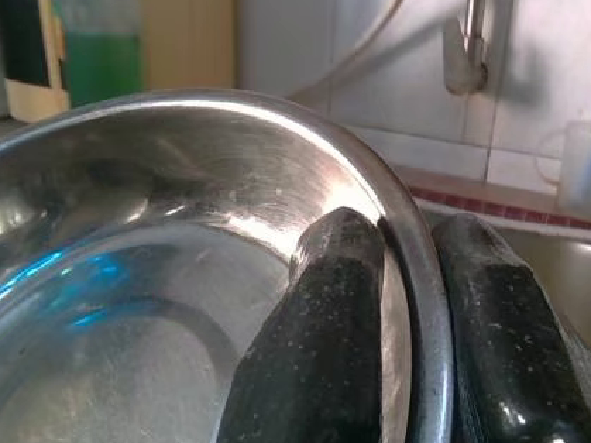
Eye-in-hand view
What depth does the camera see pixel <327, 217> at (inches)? 3.8 inches
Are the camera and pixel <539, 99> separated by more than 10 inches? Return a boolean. true
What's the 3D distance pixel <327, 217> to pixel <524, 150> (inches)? 20.4 inches
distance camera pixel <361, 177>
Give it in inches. 4.5 inches
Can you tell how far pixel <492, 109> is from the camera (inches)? 22.0 inches
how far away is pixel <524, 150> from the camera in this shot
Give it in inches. 21.9 inches
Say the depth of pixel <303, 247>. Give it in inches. 3.5 inches
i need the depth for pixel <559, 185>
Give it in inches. 19.9 inches
